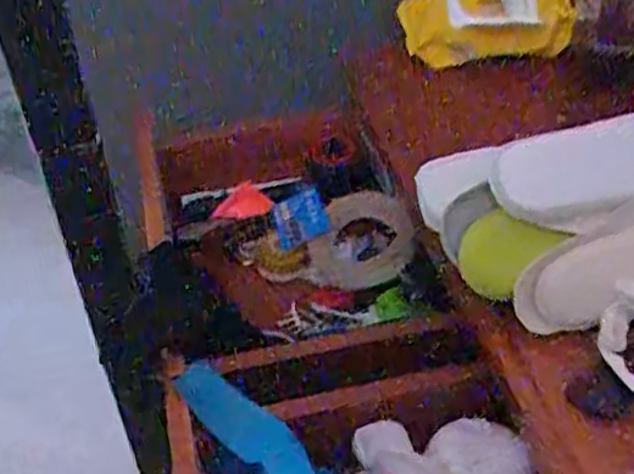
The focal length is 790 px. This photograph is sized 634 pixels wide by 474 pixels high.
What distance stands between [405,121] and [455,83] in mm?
66

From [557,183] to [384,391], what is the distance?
0.651 ft

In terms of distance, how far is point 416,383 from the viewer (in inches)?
23.45

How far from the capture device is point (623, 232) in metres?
0.545

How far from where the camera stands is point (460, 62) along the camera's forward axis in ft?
2.749

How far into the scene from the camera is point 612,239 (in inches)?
21.47

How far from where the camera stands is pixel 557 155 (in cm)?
56.2

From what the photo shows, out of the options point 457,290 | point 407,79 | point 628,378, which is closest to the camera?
point 628,378

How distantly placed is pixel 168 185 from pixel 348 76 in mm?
172

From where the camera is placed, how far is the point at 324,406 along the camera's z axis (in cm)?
59.3

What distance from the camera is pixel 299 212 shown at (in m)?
0.826

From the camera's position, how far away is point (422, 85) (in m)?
0.844

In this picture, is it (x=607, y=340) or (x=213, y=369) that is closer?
(x=607, y=340)

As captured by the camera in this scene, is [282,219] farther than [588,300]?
Yes

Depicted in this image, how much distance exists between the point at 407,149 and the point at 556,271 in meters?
0.374

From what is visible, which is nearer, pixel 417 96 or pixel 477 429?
pixel 477 429

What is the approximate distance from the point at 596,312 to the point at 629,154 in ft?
0.370

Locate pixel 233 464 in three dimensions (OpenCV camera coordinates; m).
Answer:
(-0.060, 0.163, 0.562)

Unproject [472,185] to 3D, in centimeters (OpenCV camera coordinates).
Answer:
(11.2, -3.7, 57.1)

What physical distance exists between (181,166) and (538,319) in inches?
10.61

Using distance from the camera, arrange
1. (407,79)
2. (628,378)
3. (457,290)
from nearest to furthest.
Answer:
(628,378)
(457,290)
(407,79)

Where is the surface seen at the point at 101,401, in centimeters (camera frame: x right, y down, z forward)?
(-14.6, 11.2, 53.4)

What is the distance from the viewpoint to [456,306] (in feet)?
1.917
